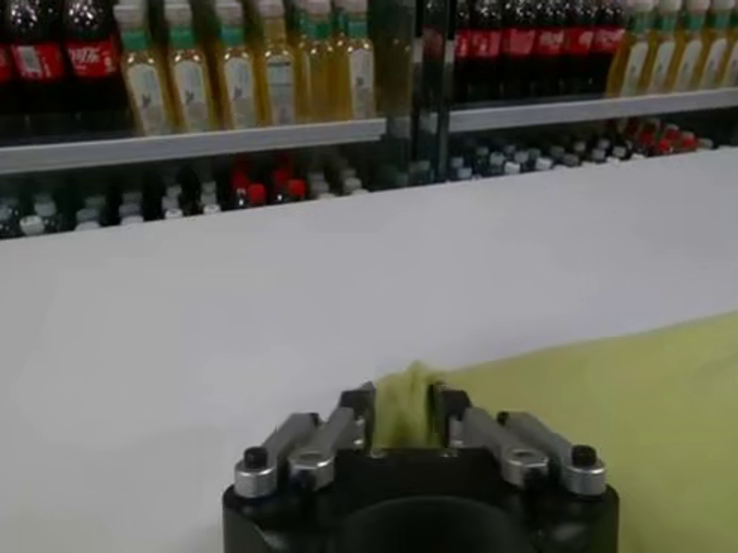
Prompt: What's the difference between how far the spot at pixel x=698, y=51 is and how far the spot at pixel x=65, y=429 is from the camera, in inches? Roughly is fine.
Response: 35 in

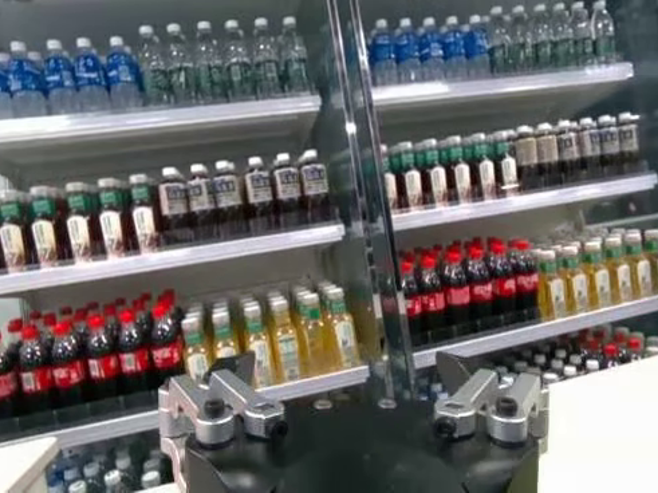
Prompt: What's the difference between how far the spot at pixel x=440, y=245 is and how far the spot at pixel x=400, y=346 is from the camera, in inches? Roughly is fine.
Response: 16 in

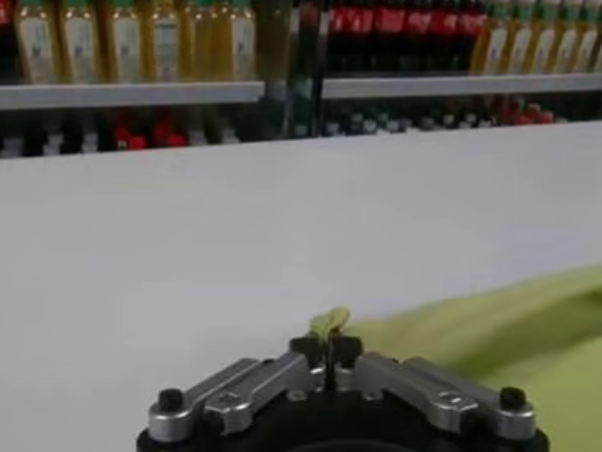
Prompt: What's the difference between how far the spot at pixel x=327, y=191 is and how far the spot at pixel x=235, y=352 is from the camera, in inches? Roughly is fine.
Response: 7 in

